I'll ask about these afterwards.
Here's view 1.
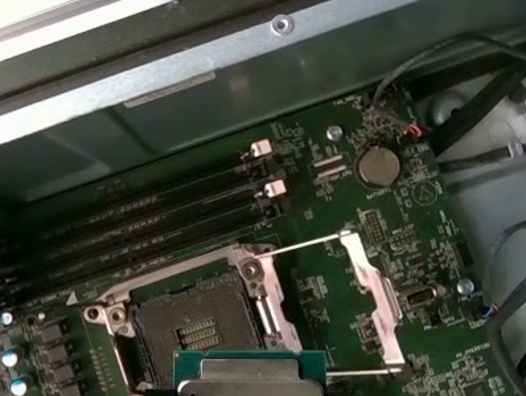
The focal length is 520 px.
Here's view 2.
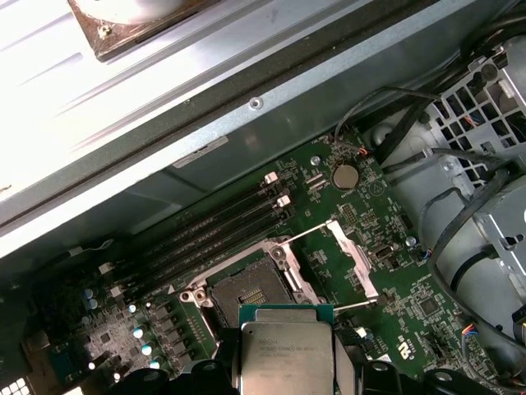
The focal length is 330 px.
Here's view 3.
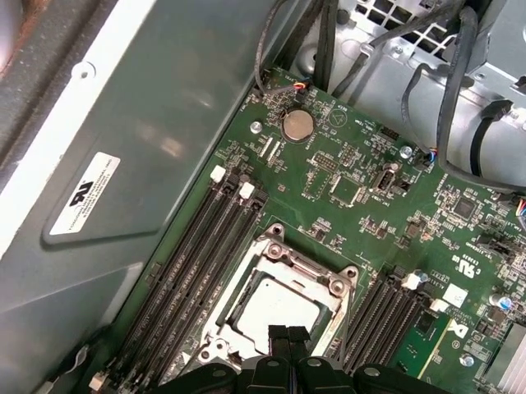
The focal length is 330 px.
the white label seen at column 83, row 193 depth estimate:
105 mm
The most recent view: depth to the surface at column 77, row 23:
68 mm
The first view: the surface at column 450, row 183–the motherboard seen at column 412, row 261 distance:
51 mm
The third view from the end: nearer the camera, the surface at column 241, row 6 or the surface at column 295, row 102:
the surface at column 241, row 6
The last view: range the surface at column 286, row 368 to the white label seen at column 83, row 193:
85 mm
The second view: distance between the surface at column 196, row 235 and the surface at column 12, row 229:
152 mm
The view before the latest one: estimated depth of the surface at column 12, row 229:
121 mm
